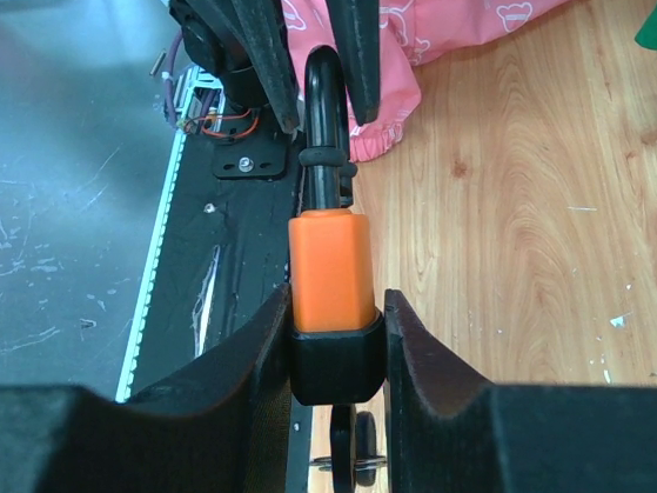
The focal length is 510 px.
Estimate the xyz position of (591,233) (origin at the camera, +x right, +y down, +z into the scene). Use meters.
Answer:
(0.208, -0.010, 0.384)

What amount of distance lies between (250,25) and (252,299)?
1.060ft

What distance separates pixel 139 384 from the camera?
0.412 meters

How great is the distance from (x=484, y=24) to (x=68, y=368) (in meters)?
0.459

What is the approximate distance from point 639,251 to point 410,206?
18.2 cm

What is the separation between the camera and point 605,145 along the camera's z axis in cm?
41.0

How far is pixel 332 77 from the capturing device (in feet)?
0.393

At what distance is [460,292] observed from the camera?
389 millimetres

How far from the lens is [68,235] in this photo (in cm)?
48.3

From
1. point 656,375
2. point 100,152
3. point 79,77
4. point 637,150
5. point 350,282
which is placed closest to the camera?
point 350,282

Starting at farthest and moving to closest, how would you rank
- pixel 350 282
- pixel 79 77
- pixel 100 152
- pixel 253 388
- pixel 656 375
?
pixel 79 77, pixel 100 152, pixel 656 375, pixel 350 282, pixel 253 388

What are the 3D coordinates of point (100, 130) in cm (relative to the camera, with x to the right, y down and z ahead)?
(-23.1, -11.9, 52.8)

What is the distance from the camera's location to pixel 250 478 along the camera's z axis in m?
0.077

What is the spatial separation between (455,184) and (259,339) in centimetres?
35.3

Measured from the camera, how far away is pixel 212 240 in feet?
1.474

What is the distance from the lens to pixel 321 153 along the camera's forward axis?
0.116 metres

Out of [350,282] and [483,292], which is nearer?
[350,282]

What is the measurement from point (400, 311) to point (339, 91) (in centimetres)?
5.4

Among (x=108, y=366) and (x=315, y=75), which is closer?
(x=315, y=75)

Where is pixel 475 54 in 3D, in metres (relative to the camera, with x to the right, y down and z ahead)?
(0.142, -0.185, 0.473)

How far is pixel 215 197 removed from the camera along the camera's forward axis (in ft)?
1.531

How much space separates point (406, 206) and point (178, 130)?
24.2 centimetres

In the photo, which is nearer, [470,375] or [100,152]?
[470,375]
